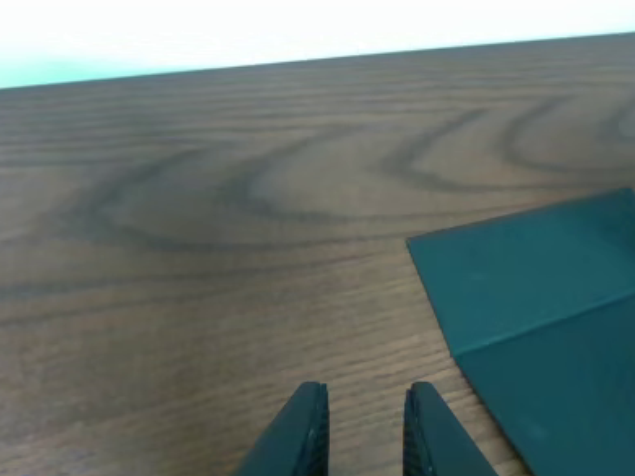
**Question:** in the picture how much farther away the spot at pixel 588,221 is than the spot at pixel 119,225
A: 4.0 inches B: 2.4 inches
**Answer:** B

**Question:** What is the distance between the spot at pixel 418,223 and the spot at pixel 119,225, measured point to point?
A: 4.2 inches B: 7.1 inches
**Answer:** B

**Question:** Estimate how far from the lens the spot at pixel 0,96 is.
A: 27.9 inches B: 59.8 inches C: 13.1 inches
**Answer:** C

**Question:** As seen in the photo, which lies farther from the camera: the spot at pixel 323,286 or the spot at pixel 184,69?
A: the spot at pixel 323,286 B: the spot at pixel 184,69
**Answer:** B

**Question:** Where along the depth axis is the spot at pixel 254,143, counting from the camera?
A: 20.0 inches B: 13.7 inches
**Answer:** B

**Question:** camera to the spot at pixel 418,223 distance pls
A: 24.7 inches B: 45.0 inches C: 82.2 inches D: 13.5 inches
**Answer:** D

